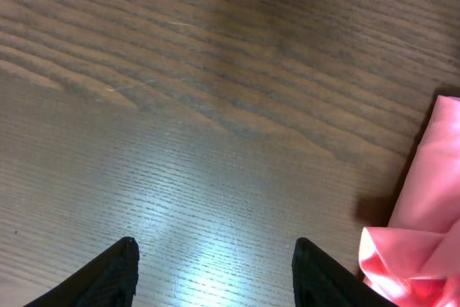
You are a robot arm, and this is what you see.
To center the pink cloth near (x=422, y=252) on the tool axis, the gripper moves 14cm to the right and 7cm down.
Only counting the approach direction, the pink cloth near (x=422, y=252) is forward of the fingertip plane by 7cm.
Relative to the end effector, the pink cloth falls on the right.
